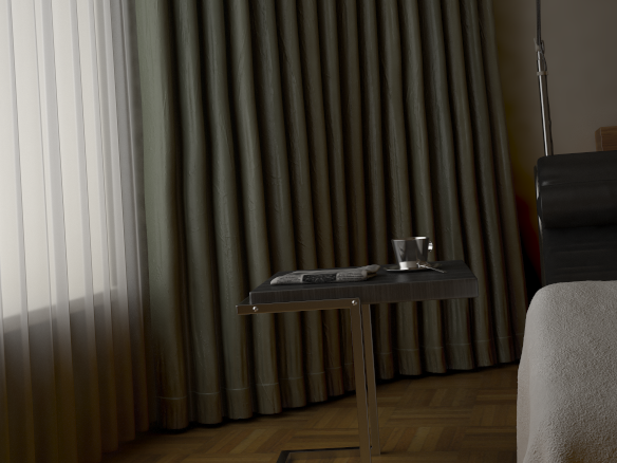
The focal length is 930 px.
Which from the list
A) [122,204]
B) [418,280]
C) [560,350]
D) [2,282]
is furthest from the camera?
[122,204]

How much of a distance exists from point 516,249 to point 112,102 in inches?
68.6

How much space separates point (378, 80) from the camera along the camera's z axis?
11.4 ft

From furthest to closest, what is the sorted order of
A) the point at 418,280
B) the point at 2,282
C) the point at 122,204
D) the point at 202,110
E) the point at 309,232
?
1. the point at 309,232
2. the point at 202,110
3. the point at 122,204
4. the point at 2,282
5. the point at 418,280

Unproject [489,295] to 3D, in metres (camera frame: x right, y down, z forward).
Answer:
(0.71, 0.25, 3.66)

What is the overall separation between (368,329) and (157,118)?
3.21 feet

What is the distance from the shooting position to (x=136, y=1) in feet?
9.88

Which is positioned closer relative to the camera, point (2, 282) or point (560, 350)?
point (560, 350)

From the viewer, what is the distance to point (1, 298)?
223 centimetres

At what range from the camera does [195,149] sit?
3042mm

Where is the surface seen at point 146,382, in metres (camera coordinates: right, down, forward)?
(-0.50, 0.46, 2.97)

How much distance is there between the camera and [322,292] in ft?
7.00

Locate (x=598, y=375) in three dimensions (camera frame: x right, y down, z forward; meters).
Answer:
(0.48, 0.24, 1.57)

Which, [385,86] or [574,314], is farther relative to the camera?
[385,86]

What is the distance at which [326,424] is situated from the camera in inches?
119

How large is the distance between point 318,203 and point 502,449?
1103 mm

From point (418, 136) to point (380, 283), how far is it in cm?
153

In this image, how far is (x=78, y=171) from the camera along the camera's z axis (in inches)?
103

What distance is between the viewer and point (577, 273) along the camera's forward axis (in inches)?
104

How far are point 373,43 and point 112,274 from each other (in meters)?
1.32

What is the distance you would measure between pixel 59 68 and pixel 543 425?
5.57ft

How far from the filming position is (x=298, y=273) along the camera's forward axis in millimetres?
2326

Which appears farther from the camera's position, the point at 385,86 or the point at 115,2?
the point at 385,86
